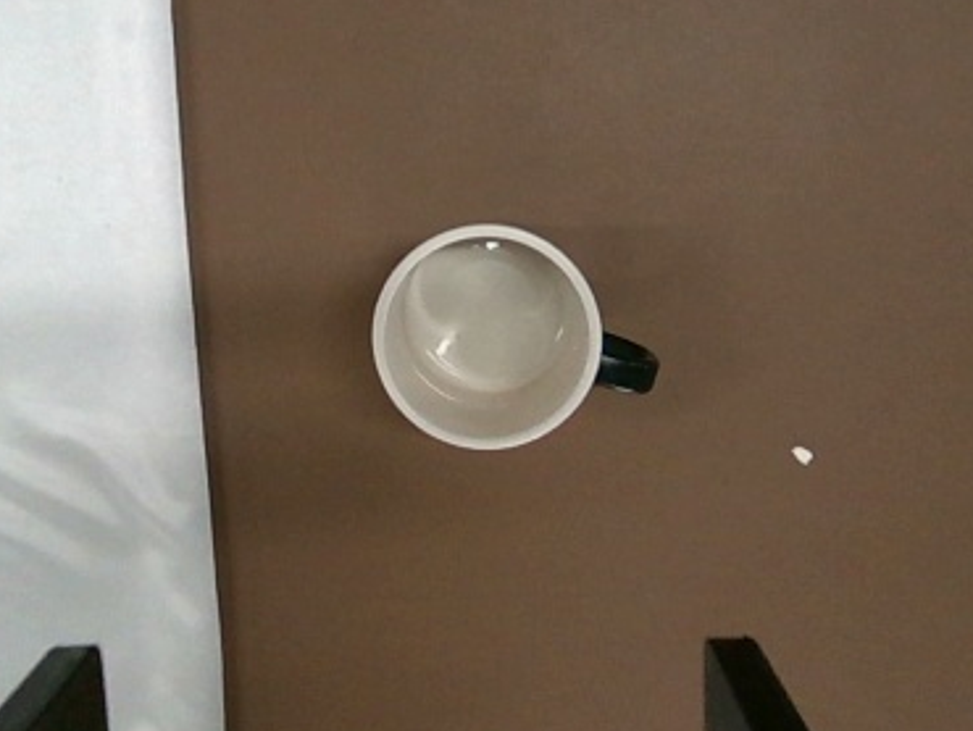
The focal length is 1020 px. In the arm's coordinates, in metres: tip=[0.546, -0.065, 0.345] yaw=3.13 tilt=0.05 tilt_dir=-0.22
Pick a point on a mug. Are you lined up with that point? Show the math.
Mug: at (495, 345)
Spot straight below the gripper: (478, 332)
Gap right in the picture ≈ 0.008 m
Gap up in the picture ≈ -0.007 m
Picture right, in the arm's axes = (cos(yaw), sin(yaw)) = (cos(3.13), sin(3.13)) = (-1.000, 0.012)
Picture up, in the arm's axes = (-sin(yaw), cos(yaw)) = (-0.012, -1.000)
Move = gap right × picture right + gap up × picture up = 0.008 × (-1.000, 0.012) + (-0.007) × (-0.012, -1.000) = (-0.008, 0.007) m
Target = tip + move = (0.546, -0.065) + (-0.008, 0.007) = (0.538, -0.058) m
Distance to move = √((-0.008)² + 0.007²) = 0.011 m
Lined up (within 0.02 m)? 0.011 < 0.02, so yes
